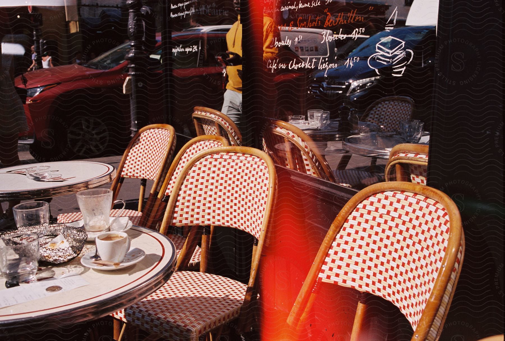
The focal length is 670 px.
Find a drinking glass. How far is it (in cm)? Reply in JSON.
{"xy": [97, 209], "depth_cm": 152.1}
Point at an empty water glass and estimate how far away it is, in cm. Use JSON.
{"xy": [32, 214], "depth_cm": 151.8}
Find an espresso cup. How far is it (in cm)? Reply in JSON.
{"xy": [112, 245], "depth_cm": 136.5}
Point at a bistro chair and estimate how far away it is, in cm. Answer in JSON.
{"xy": [171, 180], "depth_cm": 195.6}
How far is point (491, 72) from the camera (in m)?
1.346
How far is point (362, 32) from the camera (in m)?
1.603
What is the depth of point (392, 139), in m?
1.604
